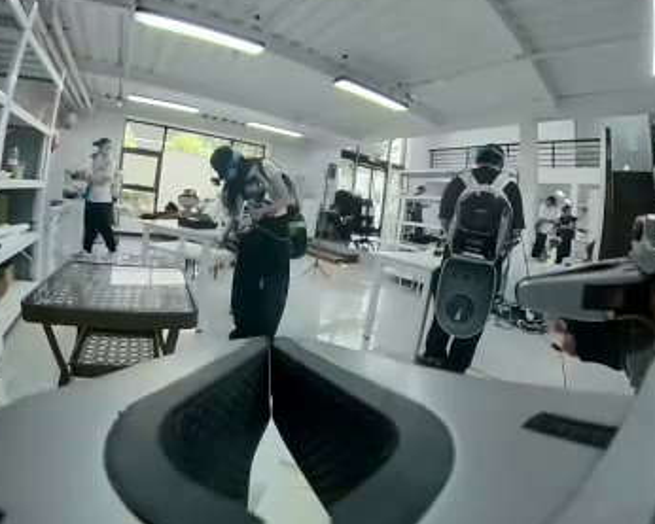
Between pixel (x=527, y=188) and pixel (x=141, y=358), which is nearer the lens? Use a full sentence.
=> In the comparison between pixel (x=141, y=358) and pixel (x=527, y=188), the closer to the camera is pixel (x=141, y=358).
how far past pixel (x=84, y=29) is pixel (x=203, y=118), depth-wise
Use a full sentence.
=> Pixel (x=203, y=118) sits deeper in the scene than pixel (x=84, y=29), by 228 cm.
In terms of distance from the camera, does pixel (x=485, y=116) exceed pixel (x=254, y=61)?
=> Yes.
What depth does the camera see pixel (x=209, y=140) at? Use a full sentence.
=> Seen from the camera, pixel (x=209, y=140) lies at a depth of 431 cm.
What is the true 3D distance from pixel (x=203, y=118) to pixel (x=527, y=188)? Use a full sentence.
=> Pixel (x=527, y=188) lies at a distance from pixel (x=203, y=118) of about 513 cm.
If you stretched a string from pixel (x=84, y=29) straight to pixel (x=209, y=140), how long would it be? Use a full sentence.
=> Pixel (x=84, y=29) and pixel (x=209, y=140) are 265 cm apart.
